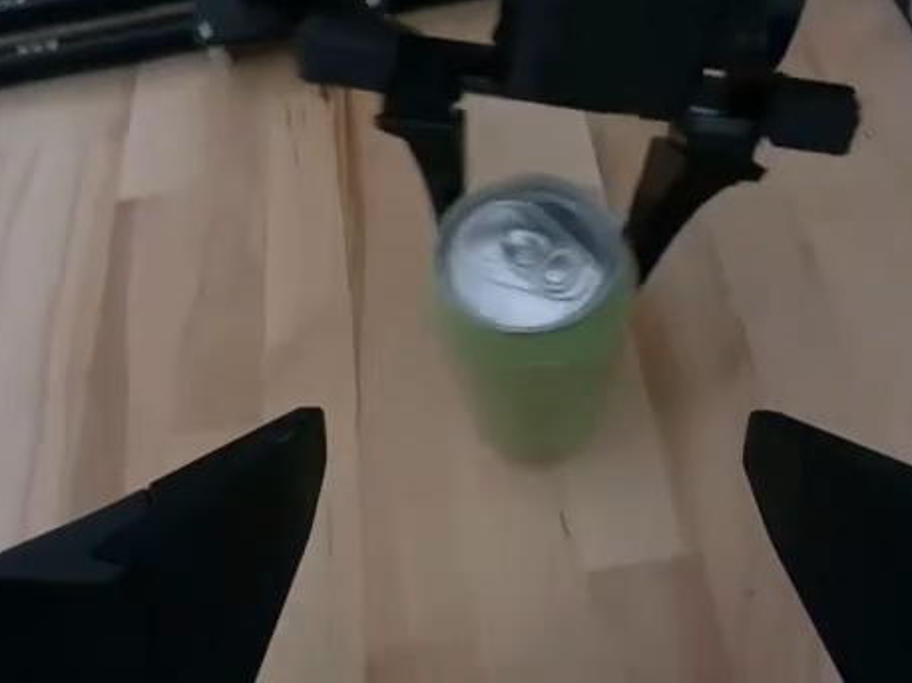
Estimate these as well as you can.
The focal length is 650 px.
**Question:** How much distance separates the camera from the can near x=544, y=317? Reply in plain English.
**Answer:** Around 7.5 in.

